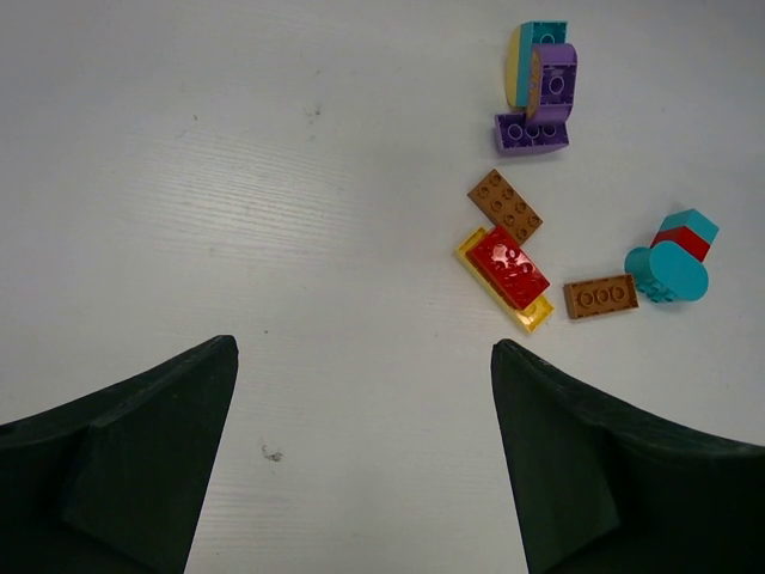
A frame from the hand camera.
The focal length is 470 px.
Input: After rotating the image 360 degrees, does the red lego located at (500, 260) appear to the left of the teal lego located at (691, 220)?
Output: yes
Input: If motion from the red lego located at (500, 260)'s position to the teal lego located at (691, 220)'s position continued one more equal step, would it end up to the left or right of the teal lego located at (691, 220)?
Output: right
